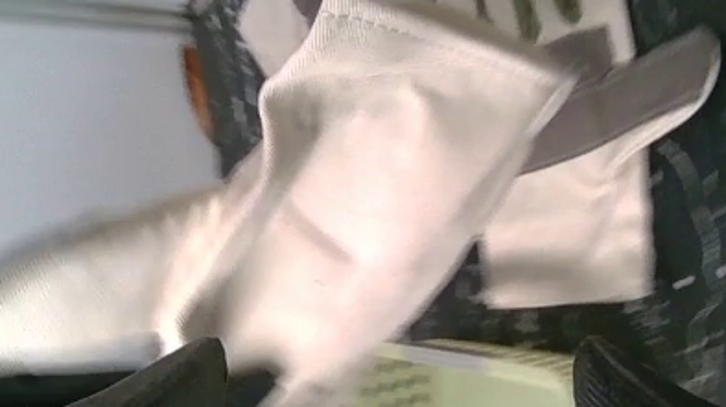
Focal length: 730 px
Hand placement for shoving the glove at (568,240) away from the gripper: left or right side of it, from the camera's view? Left.
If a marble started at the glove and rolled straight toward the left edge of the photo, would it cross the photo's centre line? Yes.
